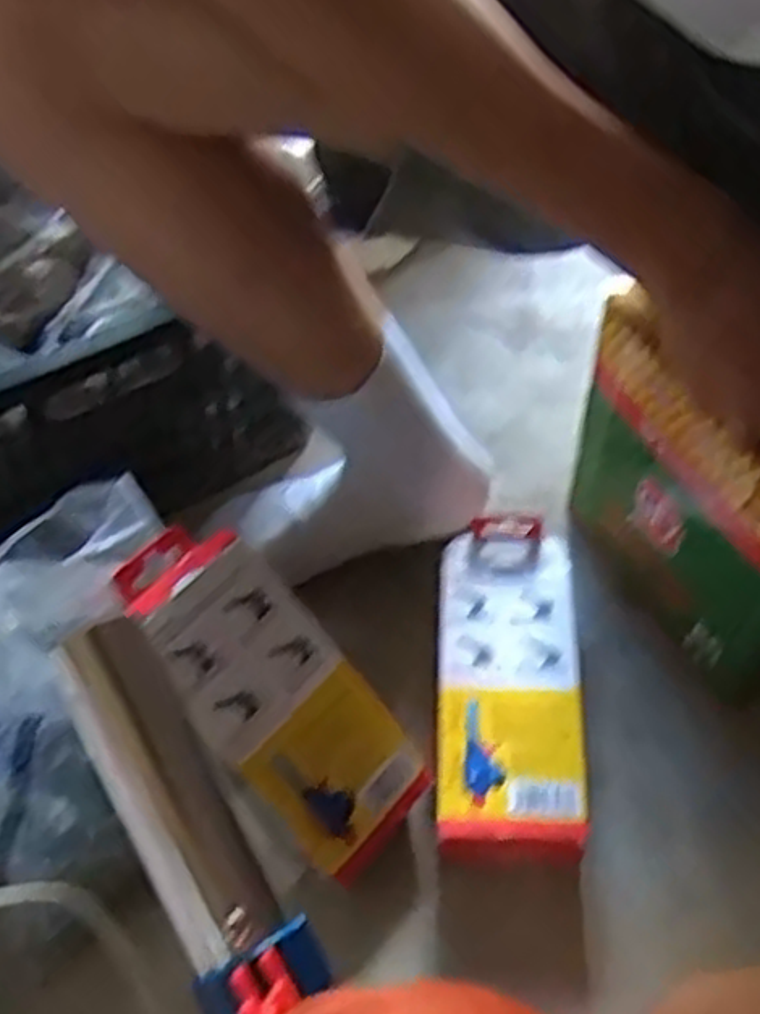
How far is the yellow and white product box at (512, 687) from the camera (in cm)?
66.5
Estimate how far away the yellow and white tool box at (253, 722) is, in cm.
57.1
